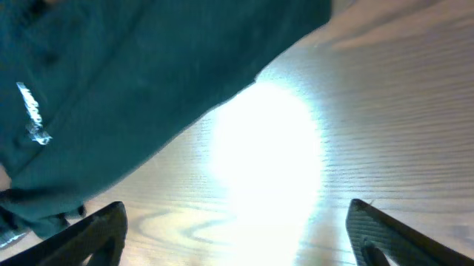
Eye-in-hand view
Query: Determine the left-right offset of the white logo seen at (40, 137) from the fingertips.
Result: Left 248 mm
Query: Determine the left-right offset of the black fabric seen at (126, 65) from the fingertips.
Result: Left 102 mm
Query: camera view, up or down, to get the fingers pointed at the black fabric seen at (126, 65)
Result: Up
Query: Forward distance along the gripper's pointing direction, fingertips to the black fabric seen at (126, 65)?
Result: Approx. 157 mm
Query: Measured only along the gripper's pointing direction, how far away from the fingertips is the white logo seen at (40, 137)?
Result: Approx. 198 mm
